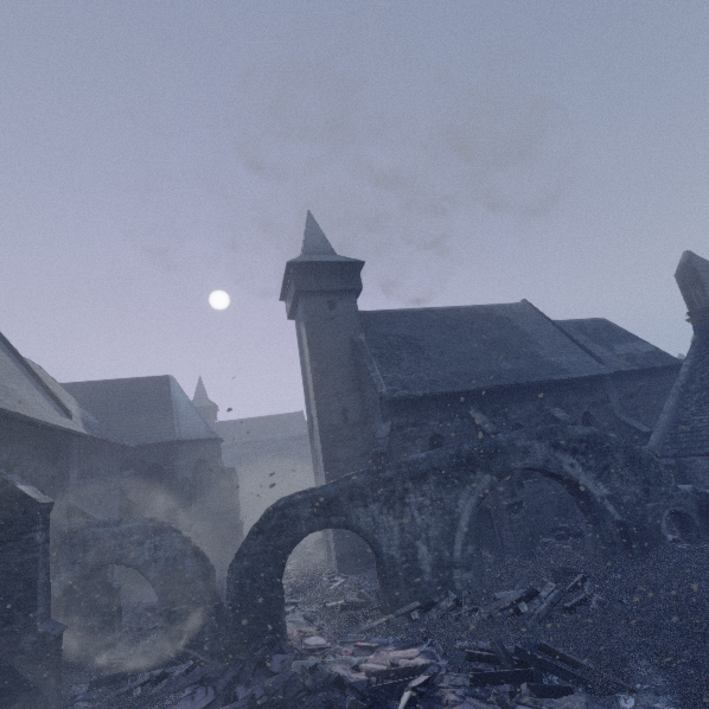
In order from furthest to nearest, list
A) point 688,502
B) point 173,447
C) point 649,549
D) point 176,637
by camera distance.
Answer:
point 173,447 > point 688,502 > point 649,549 > point 176,637

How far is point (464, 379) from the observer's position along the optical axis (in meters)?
18.4

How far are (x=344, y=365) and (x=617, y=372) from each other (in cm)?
1539

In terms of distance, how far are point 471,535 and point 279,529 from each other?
599 centimetres

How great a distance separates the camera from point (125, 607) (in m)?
16.2

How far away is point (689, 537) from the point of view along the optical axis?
13434 mm

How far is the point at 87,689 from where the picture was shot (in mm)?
9871

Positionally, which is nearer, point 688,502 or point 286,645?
point 286,645

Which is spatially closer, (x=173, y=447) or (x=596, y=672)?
(x=596, y=672)

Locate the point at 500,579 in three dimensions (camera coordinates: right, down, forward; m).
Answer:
(4.78, 7.35, 12.21)

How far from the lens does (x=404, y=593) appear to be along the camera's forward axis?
1099cm

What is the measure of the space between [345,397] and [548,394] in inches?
406

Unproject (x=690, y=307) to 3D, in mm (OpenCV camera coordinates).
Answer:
(18601, -2545, 20841)

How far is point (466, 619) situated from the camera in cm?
969

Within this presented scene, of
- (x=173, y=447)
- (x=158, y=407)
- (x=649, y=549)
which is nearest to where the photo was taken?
(x=649, y=549)

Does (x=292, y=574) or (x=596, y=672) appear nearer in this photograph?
(x=596, y=672)

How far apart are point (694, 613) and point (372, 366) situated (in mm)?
12995

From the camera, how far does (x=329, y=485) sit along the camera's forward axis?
38.4ft

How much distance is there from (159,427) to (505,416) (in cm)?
1920

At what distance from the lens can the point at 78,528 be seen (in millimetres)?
11256

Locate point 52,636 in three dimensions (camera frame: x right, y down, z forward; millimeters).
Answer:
(-6526, 6112, 8187)

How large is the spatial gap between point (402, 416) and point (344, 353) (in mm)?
4849

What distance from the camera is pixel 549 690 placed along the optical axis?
22.4 feet
